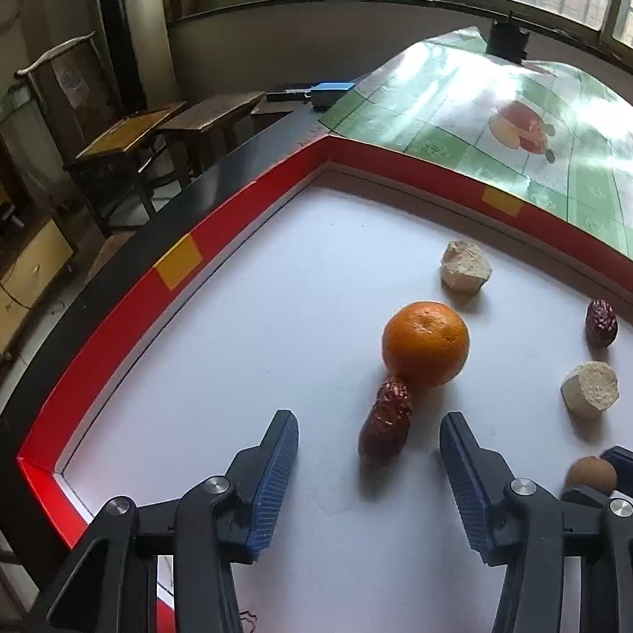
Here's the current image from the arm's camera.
(1) Let me know the depth of the round brown fruit. Tell me briefly.
Solution: Close to 106 mm.
(2) I'd like to know the width of the red date. Tell me briefly.
Solution: Looks like 15 mm.
(3) Check the length of the red date. Tell me briefly.
Solution: It measures roughly 31 mm.
(4) Depth of the orange from the viewer? Tell me briefly.
Solution: I'd say 122 mm.
(5) Report the depth value at the red-rimmed white tray. Tell me briefly.
Solution: Depth: 117 mm.
(6) Say the depth of the red date. Tell me briefly.
Solution: Looks like 116 mm.
